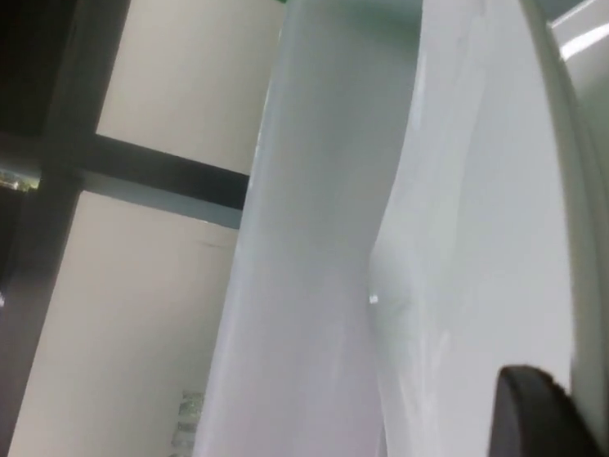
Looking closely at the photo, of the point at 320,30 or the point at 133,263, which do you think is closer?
the point at 320,30

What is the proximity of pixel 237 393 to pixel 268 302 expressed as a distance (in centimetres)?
4.9

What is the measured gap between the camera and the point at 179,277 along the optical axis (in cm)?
93.4

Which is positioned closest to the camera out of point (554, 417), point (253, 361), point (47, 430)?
point (554, 417)

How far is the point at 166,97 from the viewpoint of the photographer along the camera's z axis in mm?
941

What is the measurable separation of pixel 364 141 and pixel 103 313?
56.1cm

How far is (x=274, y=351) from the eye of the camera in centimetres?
38.8

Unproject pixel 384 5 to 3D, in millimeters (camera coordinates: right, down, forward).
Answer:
(45, -125, 414)

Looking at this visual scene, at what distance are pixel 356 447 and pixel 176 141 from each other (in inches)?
24.86

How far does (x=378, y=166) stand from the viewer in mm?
421

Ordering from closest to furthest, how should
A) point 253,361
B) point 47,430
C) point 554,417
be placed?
point 554,417 → point 253,361 → point 47,430

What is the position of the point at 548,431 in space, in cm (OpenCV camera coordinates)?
(3.0, 2.5, 9.1)

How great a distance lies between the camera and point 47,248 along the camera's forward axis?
795mm

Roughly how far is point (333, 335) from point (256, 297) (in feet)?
0.159

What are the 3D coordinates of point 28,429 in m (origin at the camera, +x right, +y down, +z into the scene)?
(-0.315, 0.230, 0.859)

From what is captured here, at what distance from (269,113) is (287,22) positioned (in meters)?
0.057

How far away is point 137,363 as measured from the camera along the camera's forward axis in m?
0.899

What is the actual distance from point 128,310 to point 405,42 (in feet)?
1.901

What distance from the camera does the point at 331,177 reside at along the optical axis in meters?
0.411

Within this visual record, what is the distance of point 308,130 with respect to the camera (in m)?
0.411

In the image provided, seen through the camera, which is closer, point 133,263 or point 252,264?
point 252,264

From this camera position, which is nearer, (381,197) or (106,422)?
(381,197)

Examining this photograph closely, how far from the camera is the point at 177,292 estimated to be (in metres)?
0.930
